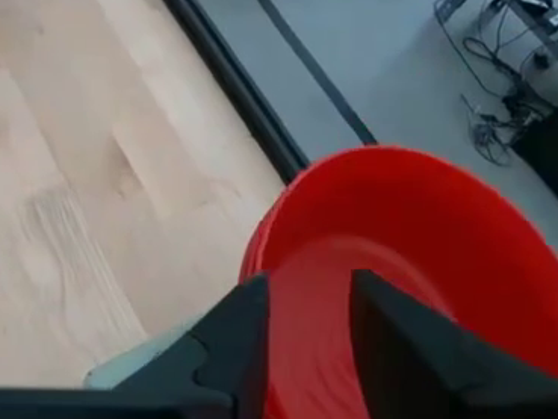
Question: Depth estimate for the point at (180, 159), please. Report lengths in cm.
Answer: The depth at the point at (180, 159) is 37.5 centimeters.

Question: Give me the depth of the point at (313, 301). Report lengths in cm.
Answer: The point at (313, 301) has a depth from the camera of 18.0 centimeters.

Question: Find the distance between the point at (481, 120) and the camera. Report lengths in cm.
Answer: The range from the camera to the point at (481, 120) is 228.1 centimeters.

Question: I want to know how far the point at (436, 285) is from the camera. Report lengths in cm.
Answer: The camera is separated from the point at (436, 285) by 20.0 centimeters.

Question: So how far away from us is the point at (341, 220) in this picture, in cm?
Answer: The depth of the point at (341, 220) is 18.6 centimeters.

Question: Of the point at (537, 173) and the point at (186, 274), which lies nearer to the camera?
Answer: Checking the point at (537, 173) against the point at (186, 274), the one with less depth is the point at (186, 274).

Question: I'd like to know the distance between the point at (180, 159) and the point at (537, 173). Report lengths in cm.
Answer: The segment joining the point at (180, 159) and the point at (537, 173) has a length of 222.6 centimeters.

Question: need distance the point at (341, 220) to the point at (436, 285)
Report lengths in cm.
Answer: The direct distance between the point at (341, 220) and the point at (436, 285) works out to 5.0 centimeters.

